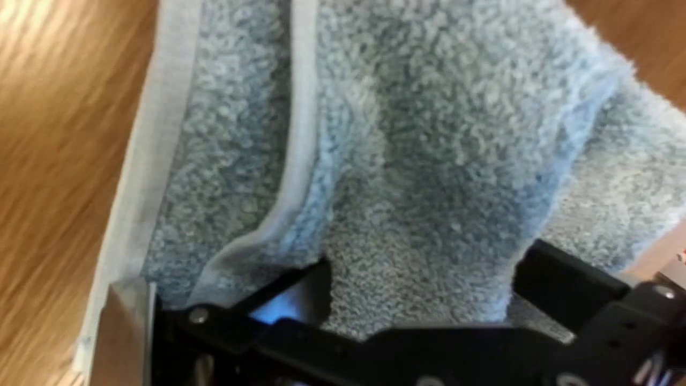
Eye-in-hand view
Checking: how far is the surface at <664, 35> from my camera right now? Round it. Close to 0.13 m.
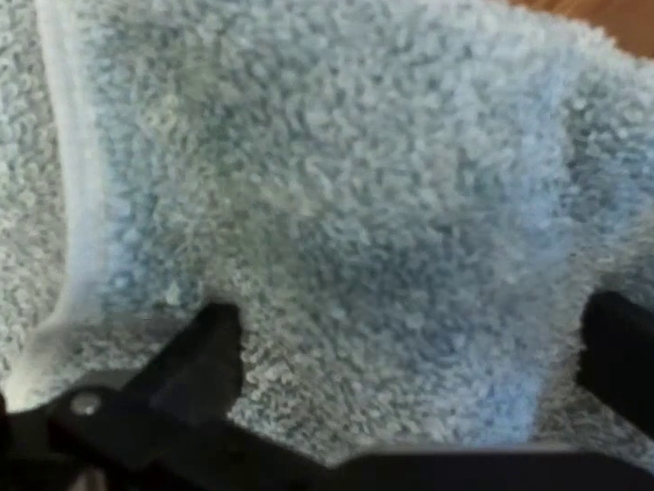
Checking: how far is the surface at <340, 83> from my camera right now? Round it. Close to 0.13 m.
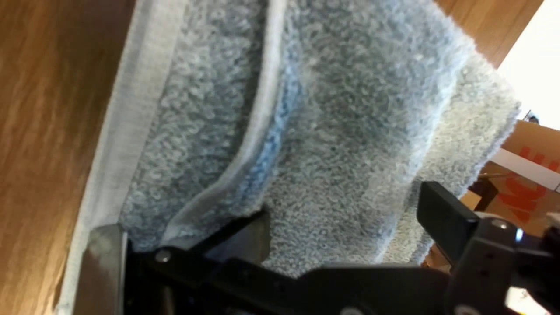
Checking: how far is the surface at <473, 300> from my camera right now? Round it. Close to 0.08 m.
